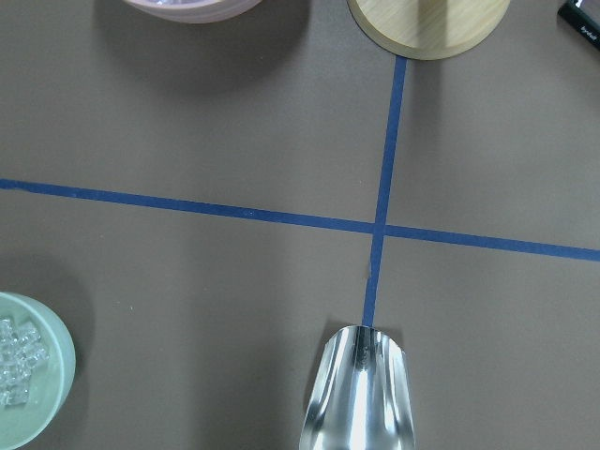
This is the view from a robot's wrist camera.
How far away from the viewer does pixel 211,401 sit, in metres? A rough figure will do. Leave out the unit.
0.40
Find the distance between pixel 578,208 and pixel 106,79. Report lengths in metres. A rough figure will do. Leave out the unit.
0.45
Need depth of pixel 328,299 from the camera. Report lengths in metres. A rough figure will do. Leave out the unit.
0.40
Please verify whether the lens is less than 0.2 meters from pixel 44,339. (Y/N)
N
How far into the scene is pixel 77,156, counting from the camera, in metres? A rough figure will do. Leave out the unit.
0.41
